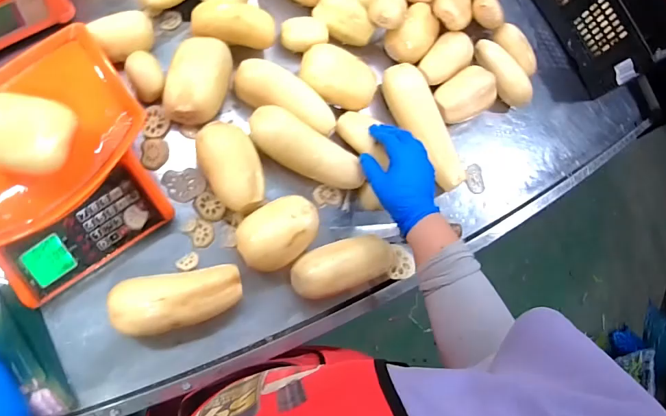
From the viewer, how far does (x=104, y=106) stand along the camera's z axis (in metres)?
0.420

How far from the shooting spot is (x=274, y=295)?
0.550 metres

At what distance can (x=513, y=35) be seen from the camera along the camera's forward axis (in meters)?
0.695

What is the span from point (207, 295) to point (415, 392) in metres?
0.302

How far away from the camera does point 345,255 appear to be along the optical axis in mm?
530

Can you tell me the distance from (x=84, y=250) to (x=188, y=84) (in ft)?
0.832

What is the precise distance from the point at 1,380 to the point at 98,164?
1.030 ft

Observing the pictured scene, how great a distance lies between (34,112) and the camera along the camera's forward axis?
33.5cm

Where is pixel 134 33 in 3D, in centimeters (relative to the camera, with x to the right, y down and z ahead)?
(-26.2, -25.1, 50.6)

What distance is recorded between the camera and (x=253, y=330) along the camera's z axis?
535mm

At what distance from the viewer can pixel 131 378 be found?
0.467 metres

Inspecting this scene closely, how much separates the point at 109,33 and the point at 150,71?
8.5cm

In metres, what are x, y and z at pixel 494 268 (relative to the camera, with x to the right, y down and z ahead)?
(0.638, 0.219, 1.551)

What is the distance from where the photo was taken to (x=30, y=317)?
421 mm

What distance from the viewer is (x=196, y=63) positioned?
0.515m

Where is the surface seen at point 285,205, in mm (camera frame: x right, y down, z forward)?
(-60, -4, 532)
